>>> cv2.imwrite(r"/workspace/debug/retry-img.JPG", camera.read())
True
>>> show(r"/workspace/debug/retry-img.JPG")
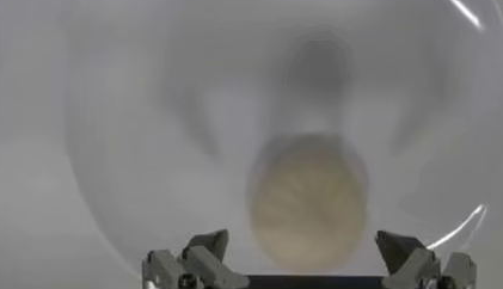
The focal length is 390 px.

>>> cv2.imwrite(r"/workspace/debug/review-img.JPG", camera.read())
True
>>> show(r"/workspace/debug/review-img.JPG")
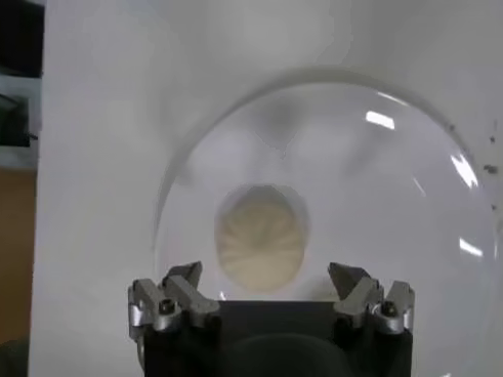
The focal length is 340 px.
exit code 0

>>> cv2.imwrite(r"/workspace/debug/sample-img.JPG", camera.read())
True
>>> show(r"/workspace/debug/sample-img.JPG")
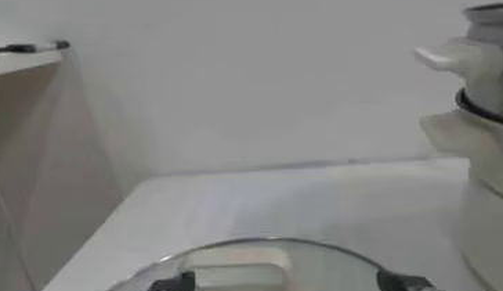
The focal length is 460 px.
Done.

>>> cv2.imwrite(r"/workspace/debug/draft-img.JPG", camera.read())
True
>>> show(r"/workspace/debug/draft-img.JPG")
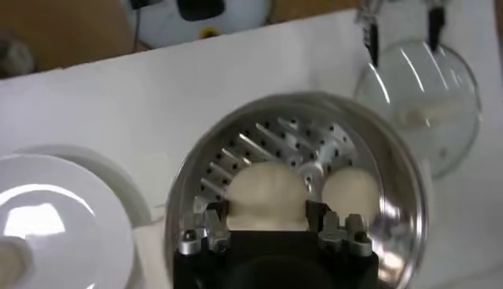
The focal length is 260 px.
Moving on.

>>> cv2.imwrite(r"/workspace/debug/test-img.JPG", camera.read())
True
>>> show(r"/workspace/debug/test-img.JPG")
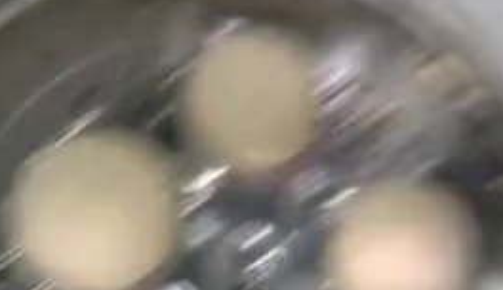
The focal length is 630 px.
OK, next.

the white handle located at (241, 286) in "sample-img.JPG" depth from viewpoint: 33.6 cm
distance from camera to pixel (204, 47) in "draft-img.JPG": 46.1 cm
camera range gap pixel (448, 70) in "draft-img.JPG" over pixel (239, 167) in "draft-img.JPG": 19.1 cm
